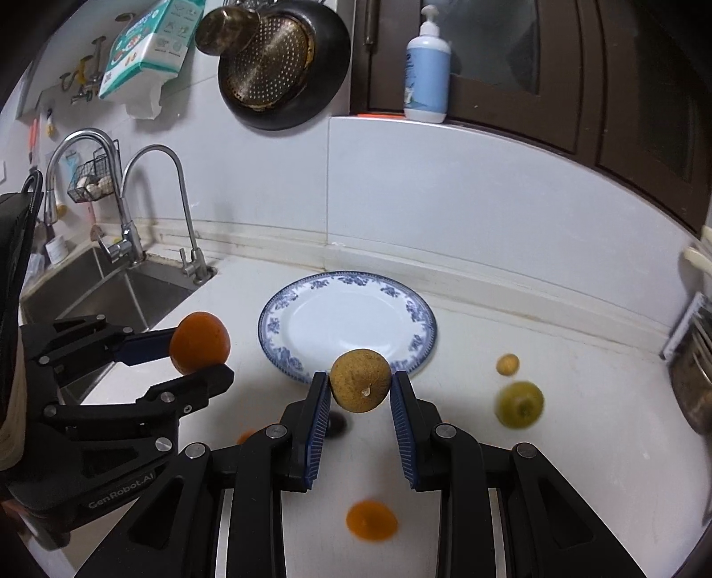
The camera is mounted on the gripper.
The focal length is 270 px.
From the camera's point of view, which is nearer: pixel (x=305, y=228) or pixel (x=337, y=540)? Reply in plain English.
Comparing pixel (x=305, y=228) and pixel (x=337, y=540), the smaller distance from the camera belongs to pixel (x=337, y=540).

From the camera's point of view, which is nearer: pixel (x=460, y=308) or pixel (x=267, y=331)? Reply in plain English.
Comparing pixel (x=460, y=308) and pixel (x=267, y=331), the smaller distance from the camera belongs to pixel (x=267, y=331).

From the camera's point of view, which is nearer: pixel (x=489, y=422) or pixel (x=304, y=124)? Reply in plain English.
Comparing pixel (x=489, y=422) and pixel (x=304, y=124), the smaller distance from the camera belongs to pixel (x=489, y=422).

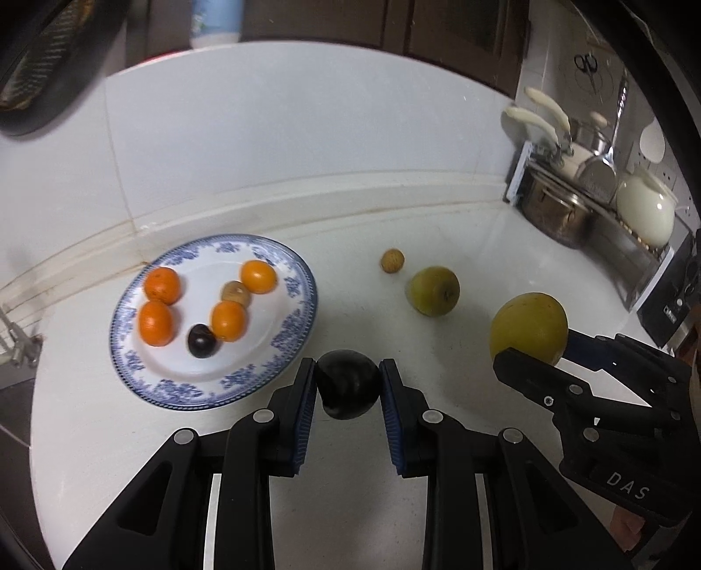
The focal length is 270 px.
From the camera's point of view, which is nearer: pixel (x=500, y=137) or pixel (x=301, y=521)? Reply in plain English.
Comparing pixel (x=500, y=137) and pixel (x=301, y=521), the smaller distance from the camera belongs to pixel (x=301, y=521).

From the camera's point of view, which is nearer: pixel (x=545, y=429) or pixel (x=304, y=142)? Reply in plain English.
Comparing pixel (x=545, y=429) and pixel (x=304, y=142), the smaller distance from the camera belongs to pixel (x=545, y=429).

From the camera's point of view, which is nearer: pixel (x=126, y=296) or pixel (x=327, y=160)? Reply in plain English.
Comparing pixel (x=126, y=296) and pixel (x=327, y=160), the smaller distance from the camera belongs to pixel (x=126, y=296).

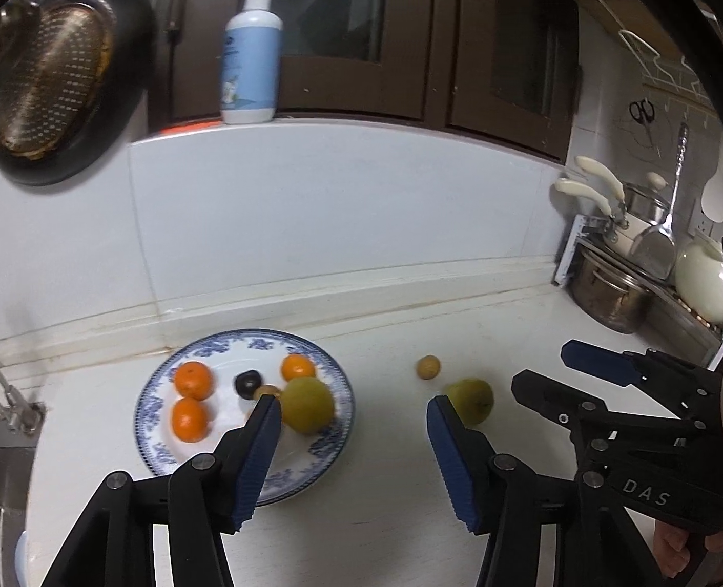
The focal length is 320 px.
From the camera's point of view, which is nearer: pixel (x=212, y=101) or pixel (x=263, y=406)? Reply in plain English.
Comparing pixel (x=212, y=101) and pixel (x=263, y=406), the smaller distance from the camera belongs to pixel (x=263, y=406).

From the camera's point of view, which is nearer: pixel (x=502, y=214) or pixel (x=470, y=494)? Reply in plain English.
Comparing pixel (x=502, y=214) and pixel (x=470, y=494), the smaller distance from the camera belongs to pixel (x=470, y=494).

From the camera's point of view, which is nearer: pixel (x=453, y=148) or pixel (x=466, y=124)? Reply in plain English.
Comparing pixel (x=453, y=148) and pixel (x=466, y=124), the smaller distance from the camera belongs to pixel (x=453, y=148).

